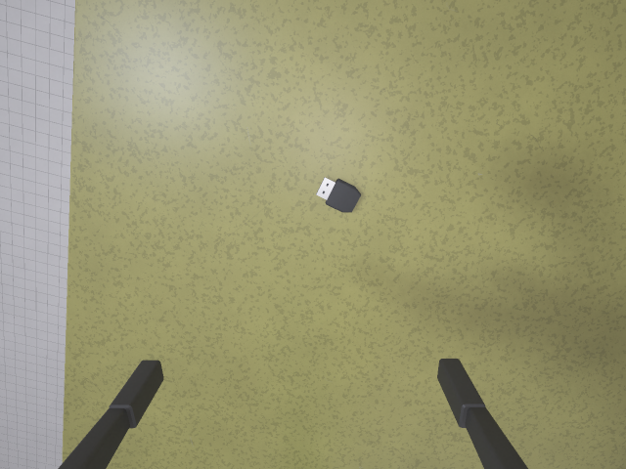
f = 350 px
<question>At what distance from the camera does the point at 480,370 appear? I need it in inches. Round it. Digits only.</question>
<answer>12</answer>
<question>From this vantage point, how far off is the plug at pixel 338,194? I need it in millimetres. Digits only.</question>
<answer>247</answer>
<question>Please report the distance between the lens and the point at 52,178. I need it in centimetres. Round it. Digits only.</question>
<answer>111</answer>
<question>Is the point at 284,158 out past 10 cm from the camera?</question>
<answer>Yes.</answer>
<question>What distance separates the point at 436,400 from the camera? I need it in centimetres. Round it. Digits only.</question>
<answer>31</answer>
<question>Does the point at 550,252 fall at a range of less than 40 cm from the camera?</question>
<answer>Yes.</answer>
